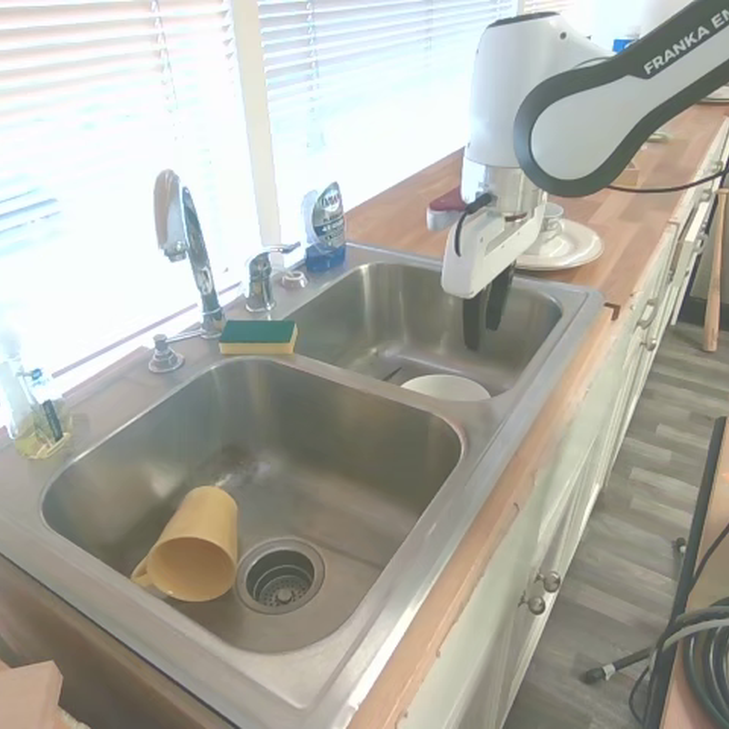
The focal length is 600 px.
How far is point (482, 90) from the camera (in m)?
0.578
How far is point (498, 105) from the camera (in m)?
0.573
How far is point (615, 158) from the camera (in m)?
0.477
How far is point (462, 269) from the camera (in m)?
0.615
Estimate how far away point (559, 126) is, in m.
0.477
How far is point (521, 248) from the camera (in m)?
0.719
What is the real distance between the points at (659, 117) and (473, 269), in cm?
21.5
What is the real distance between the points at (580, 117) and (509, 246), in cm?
22.3
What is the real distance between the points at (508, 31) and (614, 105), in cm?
14.9
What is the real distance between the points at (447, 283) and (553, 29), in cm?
25.0
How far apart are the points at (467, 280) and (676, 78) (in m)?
0.249
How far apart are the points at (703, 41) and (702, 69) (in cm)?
1.8
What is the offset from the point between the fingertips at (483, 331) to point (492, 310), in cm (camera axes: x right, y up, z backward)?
1.4, 2.8, -1.2
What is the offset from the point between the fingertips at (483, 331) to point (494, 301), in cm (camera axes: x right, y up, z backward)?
1.4, 3.9, -0.5
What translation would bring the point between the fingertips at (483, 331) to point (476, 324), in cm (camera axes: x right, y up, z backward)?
-1.9, 0.6, 5.1
